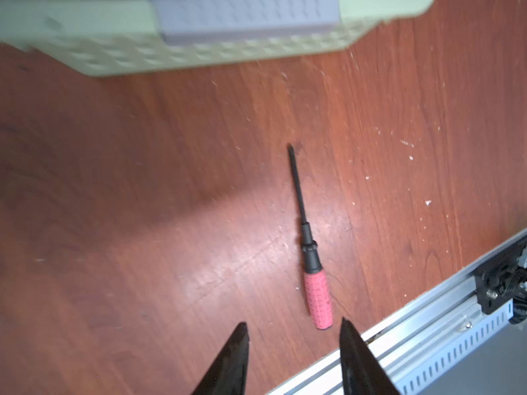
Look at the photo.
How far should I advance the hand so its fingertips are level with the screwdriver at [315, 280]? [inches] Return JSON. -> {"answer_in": 3.5}
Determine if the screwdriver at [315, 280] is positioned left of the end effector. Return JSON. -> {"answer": false}
